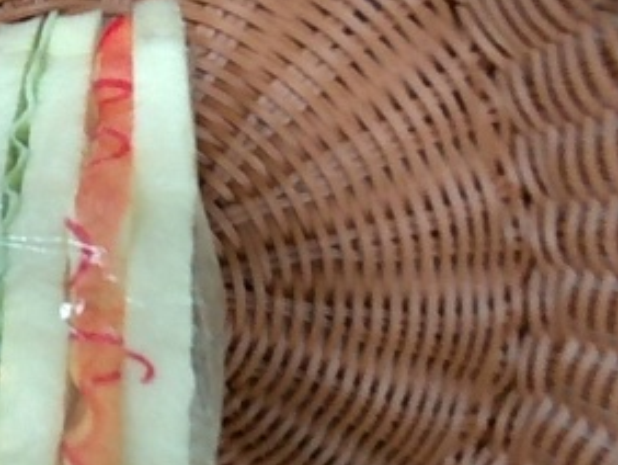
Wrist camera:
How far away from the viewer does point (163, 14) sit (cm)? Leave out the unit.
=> 18.7
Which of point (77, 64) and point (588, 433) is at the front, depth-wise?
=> point (77, 64)
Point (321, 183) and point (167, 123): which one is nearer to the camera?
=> point (167, 123)
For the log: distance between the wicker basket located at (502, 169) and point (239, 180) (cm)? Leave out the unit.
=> 6.7
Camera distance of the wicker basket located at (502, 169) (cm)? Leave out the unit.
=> 23.0
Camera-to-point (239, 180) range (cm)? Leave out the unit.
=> 21.9
